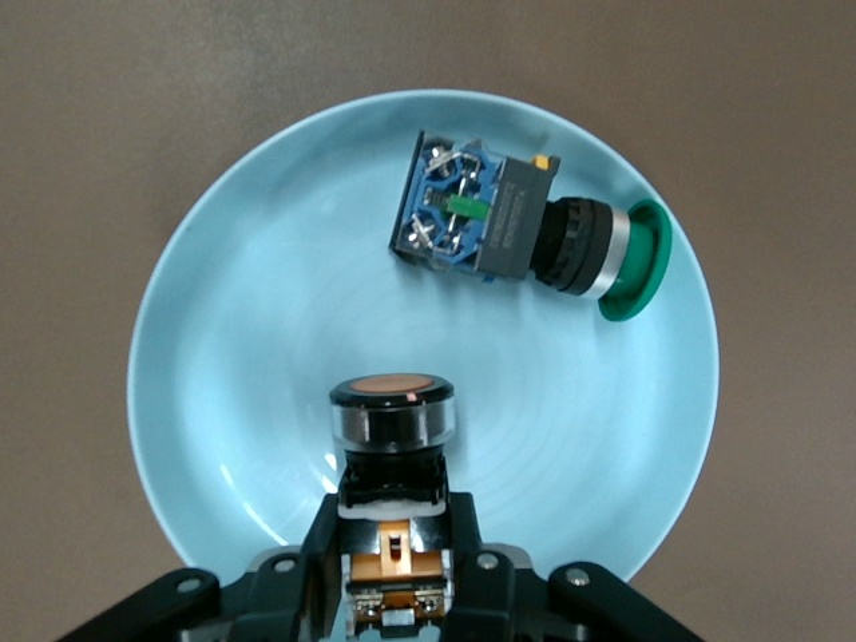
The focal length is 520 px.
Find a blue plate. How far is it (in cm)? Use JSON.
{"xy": [281, 297], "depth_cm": 16.6}
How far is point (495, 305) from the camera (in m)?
0.176
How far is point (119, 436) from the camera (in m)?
0.168
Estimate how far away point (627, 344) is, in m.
0.183
